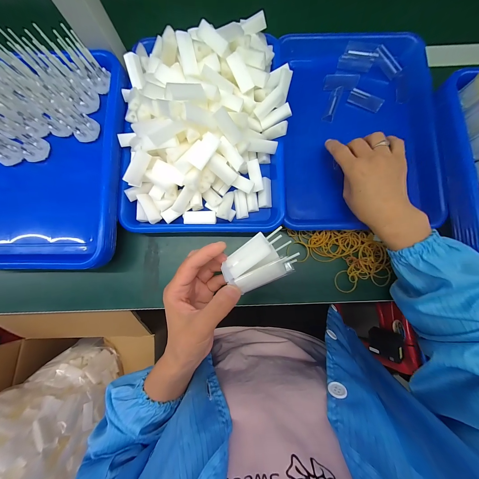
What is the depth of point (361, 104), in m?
0.31
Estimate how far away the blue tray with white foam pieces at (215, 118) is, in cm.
29.1
